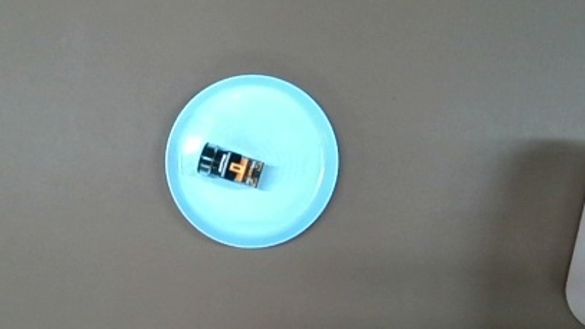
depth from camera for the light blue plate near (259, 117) Close to 60.9 cm.
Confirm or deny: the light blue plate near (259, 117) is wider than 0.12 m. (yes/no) yes
